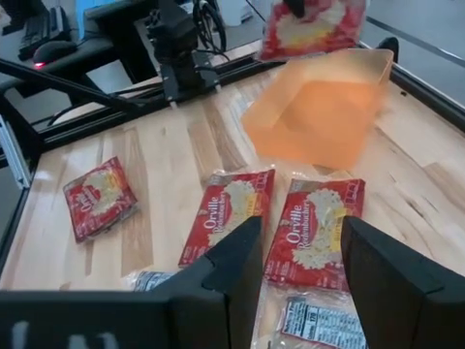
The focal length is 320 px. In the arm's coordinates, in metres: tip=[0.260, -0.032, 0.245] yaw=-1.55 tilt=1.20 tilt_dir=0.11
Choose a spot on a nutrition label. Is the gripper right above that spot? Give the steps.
Nutrition label: pixel (326, 326)
Where the gripper would land: below the picture
Gap right in the picture ≈ -0.014 m
Gap up in the picture ≈ 0.066 m
Picture right, in the arm's axes = (cos(yaw), sin(yaw)) = (cos(-1.55), sin(-1.55)) = (0.021, -1.000)
Picture up, in the arm's axes = (-sin(yaw), cos(yaw)) = (1.000, 0.021)
Move = gap right × picture right + gap up × picture up = -0.014 × (0.021, -1.000) + 0.066 × (1.000, 0.021) = (0.066, 0.015) m
Target = tip + move = (0.260, -0.032) + (0.066, 0.015) = (0.326, -0.017) m
Distance to move = √(0.066² + 0.015²) = 0.068 m
Lined up (within 0.02 m)? 0.068 ≥ 0.02, so no
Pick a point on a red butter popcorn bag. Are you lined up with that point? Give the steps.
Red butter popcorn bag: pixel (303, 261)
Where the gripper would land: below the picture
Gap right in the picture ≈ -0.030 m
Gap up in the picture ≈ 0.135 m
Picture right, in the arm's axes = (cos(yaw), sin(yaw)) = (cos(-1.55), sin(-1.55)) = (0.021, -1.000)
Picture up, in the arm's axes = (-sin(yaw), cos(yaw)) = (1.000, 0.021)
Move = gap right × picture right + gap up × picture up = -0.030 × (0.021, -1.000) + 0.135 × (1.000, 0.021) = (0.134, 0.033) m
Target = tip + move = (0.260, -0.032) + (0.134, 0.033) = (0.394, 0.001) m
Distance to move = √(0.134² + 0.033²) = 0.138 m
Lined up (within 0.02 m)? 0.138 ≥ 0.02, so no
